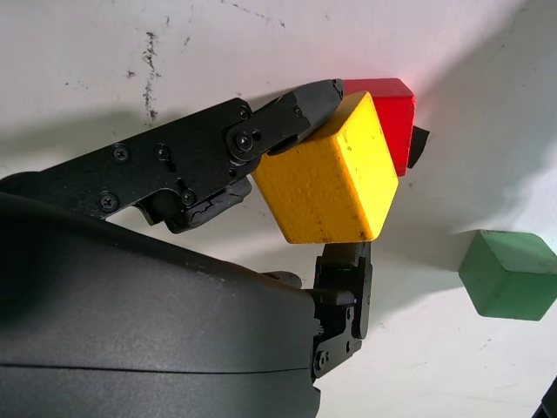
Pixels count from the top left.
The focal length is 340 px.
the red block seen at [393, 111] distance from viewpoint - 18.3 cm
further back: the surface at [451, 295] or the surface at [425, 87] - the surface at [451, 295]
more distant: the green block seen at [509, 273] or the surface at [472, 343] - the surface at [472, 343]
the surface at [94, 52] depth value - 22.4 cm
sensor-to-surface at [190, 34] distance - 21.3 cm
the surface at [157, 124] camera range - 24.7 cm
